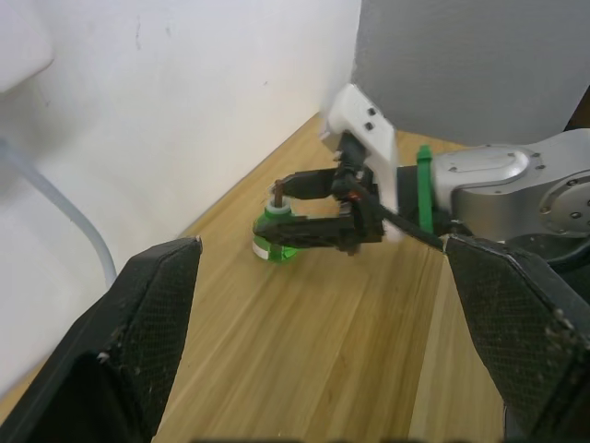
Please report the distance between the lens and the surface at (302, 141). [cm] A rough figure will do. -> approximately 51 cm
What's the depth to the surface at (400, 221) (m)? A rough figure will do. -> approximately 0.23 m
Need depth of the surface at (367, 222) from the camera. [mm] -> approximately 249 mm
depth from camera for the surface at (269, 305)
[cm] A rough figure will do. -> approximately 30 cm
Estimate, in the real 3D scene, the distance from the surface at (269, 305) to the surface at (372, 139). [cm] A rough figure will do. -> approximately 16 cm
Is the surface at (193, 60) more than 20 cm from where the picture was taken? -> yes
